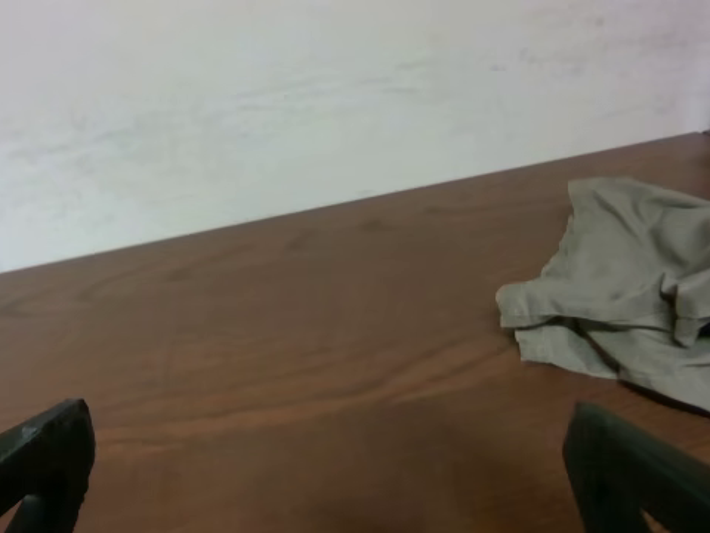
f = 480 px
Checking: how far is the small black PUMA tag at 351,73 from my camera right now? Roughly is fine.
can't see any small black PUMA tag
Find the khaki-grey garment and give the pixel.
664,296
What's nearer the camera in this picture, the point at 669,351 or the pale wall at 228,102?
the point at 669,351
